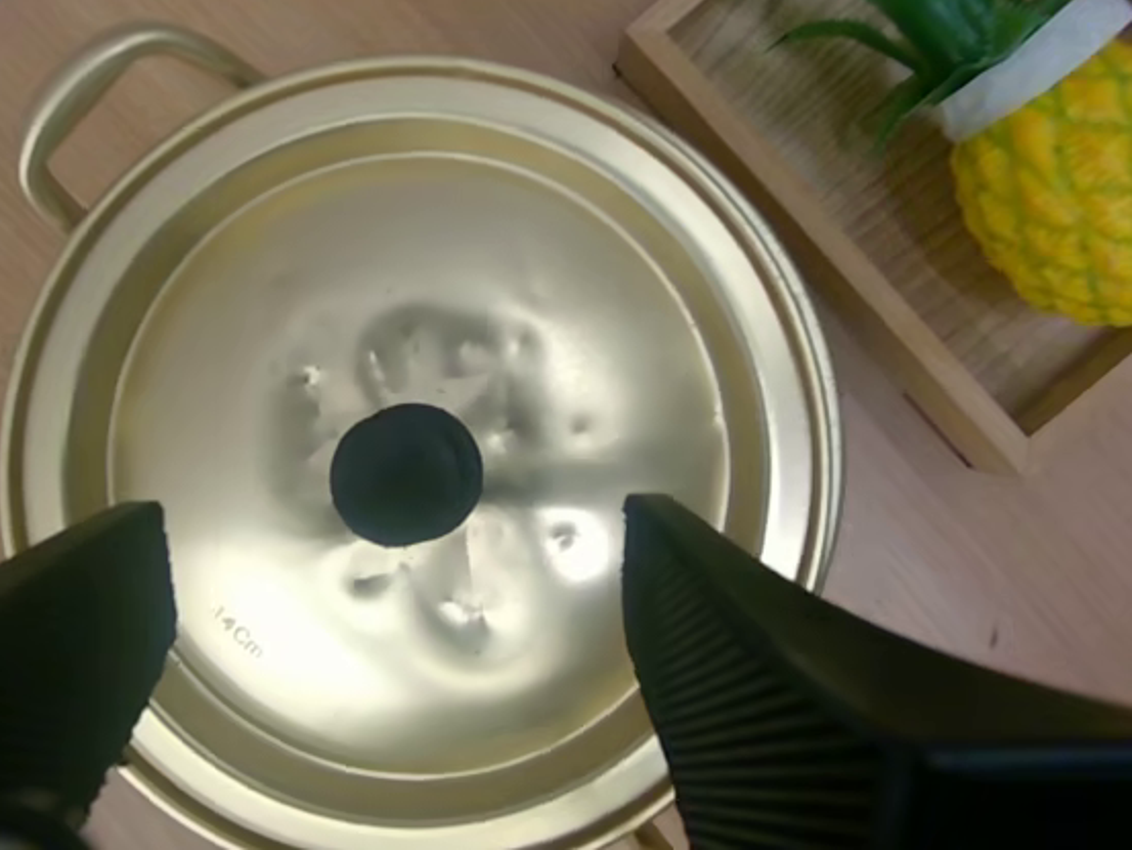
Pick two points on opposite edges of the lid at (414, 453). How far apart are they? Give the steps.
Physical size: about 17.3 cm
Edge pixels: (1, 453), (840, 453)
Apparent size = 840 - 1 = 839 px
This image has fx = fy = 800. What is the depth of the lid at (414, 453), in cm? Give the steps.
Distance from the camera = focal length * physical size / apparent size = 800 * 17.3 / 839 = 16.5 cm
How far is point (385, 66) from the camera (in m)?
0.165
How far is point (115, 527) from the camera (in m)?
0.106
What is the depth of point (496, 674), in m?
0.164
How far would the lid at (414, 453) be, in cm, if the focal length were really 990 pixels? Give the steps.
Distance from the camera = focal length * physical size / apparent size = 990 * 17.3 / 839 = 20.4 cm
